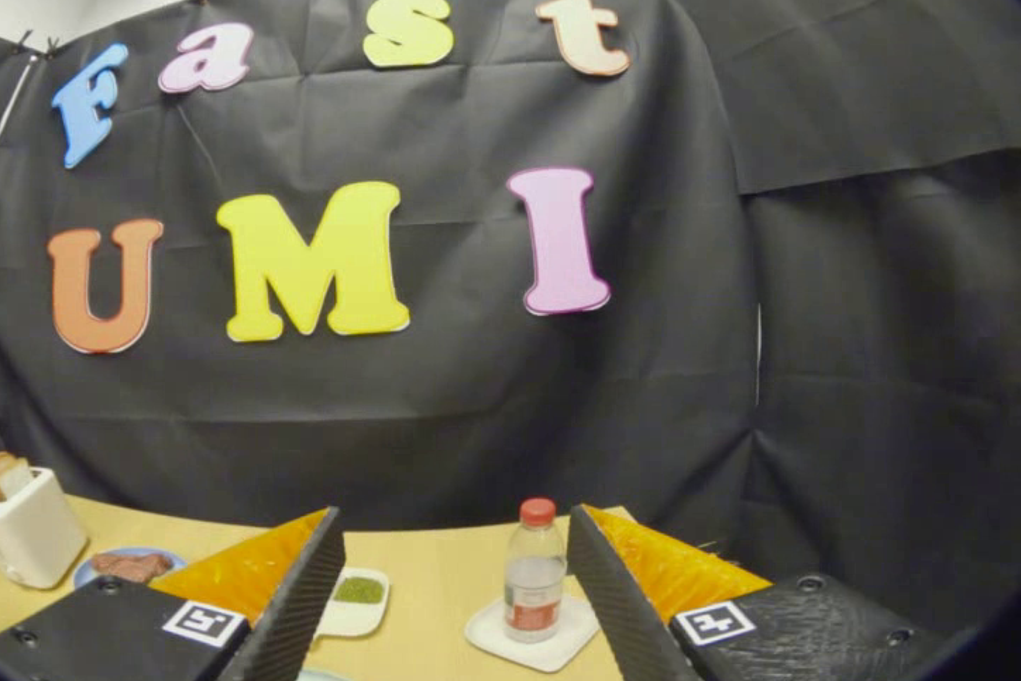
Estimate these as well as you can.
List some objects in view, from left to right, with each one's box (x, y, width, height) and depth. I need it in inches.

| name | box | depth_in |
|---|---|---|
| pink letter | [158, 23, 96, 71] | 28.5 |
| yellow letter | [217, 182, 192, 159] | 30.6 |
| small square dish | [316, 568, 75, 69] | 16.3 |
| small square dish | [464, 595, 135, 79] | 14.7 |
| clear plastic bottle | [505, 498, 62, 145] | 13.2 |
| pink letter | [508, 168, 103, 146] | 32.0 |

